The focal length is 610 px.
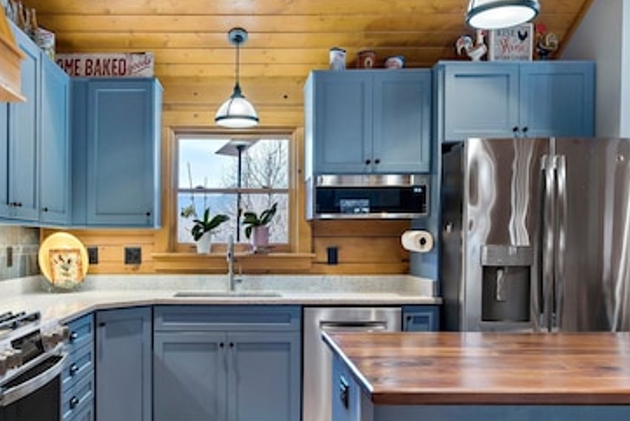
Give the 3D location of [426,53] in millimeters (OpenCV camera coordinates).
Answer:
(722, -1034, 4343)

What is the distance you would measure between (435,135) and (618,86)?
103 centimetres

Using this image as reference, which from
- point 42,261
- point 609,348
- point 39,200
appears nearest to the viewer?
point 609,348

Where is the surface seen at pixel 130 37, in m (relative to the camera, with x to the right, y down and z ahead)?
(-1.22, -1.13, 3.99)

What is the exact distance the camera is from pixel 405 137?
13.1ft

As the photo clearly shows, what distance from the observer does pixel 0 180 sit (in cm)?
266

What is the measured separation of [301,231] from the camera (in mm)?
4318

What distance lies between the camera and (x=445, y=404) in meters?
1.47

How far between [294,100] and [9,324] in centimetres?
268

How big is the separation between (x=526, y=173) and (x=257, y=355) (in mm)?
1811

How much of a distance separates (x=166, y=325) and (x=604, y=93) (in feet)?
9.66

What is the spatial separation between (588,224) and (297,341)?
5.65ft

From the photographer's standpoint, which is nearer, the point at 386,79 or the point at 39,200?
the point at 39,200

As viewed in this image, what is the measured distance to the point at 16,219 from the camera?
2.85 metres

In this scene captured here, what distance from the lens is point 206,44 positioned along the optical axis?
4084 millimetres

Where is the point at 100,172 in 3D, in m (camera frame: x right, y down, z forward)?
(-1.38, -0.25, 3.81)

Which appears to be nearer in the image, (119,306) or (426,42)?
(119,306)

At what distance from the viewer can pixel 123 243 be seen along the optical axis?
13.5 ft

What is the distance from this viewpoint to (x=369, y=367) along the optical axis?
1657 mm

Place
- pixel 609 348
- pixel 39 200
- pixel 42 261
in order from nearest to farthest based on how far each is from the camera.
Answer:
pixel 609 348, pixel 39 200, pixel 42 261

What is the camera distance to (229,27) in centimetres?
402

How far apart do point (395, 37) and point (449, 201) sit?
47.4 inches

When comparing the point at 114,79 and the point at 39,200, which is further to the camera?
the point at 114,79
